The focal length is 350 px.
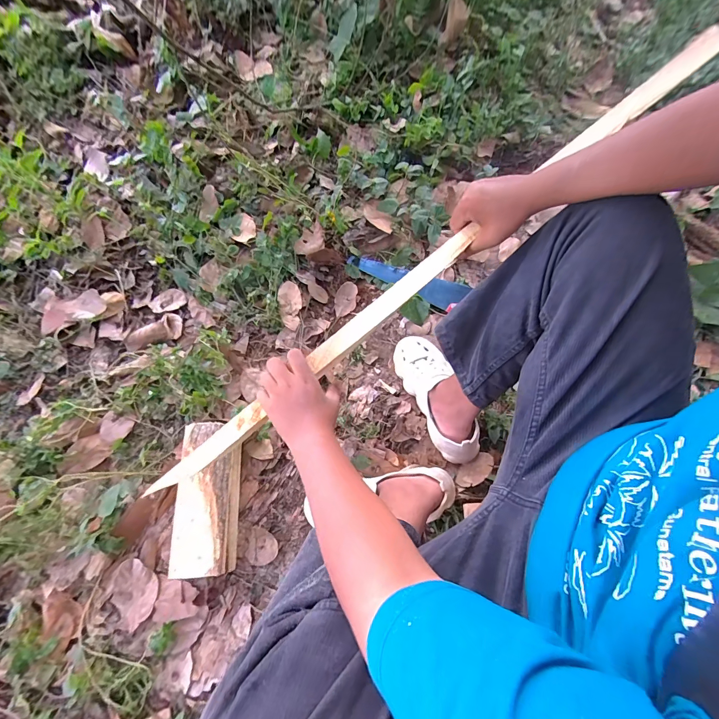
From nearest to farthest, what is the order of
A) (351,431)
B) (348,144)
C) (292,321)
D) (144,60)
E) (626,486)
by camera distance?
1. (626,486)
2. (351,431)
3. (292,321)
4. (348,144)
5. (144,60)

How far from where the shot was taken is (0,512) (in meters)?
0.624

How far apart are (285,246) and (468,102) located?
632mm

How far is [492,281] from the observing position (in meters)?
0.544

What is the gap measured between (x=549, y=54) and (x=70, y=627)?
1943 mm

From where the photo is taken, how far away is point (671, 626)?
17.5 cm

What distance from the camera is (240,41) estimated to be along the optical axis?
1.191 m

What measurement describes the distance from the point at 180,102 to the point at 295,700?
4.729 ft

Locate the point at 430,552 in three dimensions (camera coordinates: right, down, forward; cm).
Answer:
(8.0, 21.6, 37.8)

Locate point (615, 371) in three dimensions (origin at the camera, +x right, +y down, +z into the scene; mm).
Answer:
(294, 15, 383)

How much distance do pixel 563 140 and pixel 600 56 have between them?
0.518m

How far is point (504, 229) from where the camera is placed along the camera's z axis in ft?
1.532

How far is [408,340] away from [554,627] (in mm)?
564

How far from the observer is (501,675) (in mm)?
166

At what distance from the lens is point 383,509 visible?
0.341 metres

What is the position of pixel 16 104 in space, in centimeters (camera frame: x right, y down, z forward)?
(-105.4, -78.4, 113.6)

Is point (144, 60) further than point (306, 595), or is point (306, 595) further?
point (144, 60)

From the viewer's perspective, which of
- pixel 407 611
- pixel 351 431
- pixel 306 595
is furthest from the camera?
pixel 351 431

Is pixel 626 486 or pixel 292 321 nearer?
pixel 626 486

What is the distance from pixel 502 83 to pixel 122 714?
169.5 cm

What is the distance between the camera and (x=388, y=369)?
0.786 meters

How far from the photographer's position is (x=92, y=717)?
0.575m

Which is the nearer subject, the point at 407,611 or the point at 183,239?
the point at 407,611
